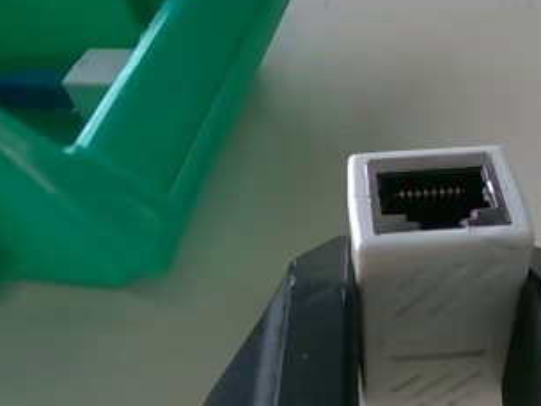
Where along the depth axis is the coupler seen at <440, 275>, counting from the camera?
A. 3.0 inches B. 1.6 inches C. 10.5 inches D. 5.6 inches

A.

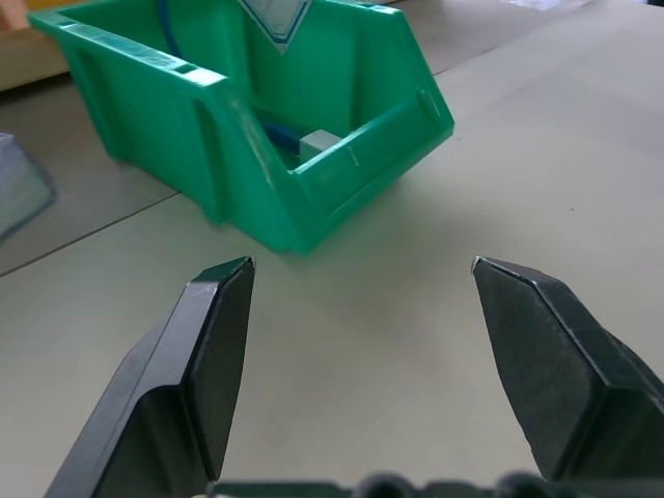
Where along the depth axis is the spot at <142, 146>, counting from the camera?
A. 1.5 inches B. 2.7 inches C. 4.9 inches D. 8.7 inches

D.

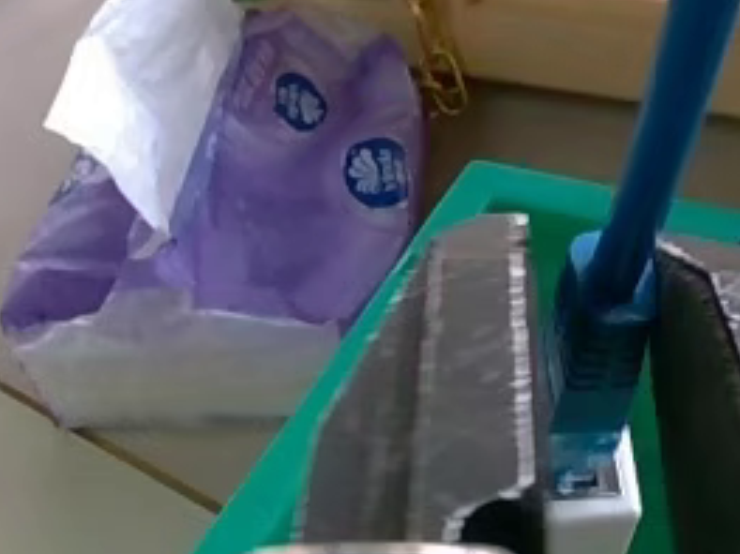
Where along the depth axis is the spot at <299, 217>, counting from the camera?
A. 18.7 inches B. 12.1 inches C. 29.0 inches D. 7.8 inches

B.

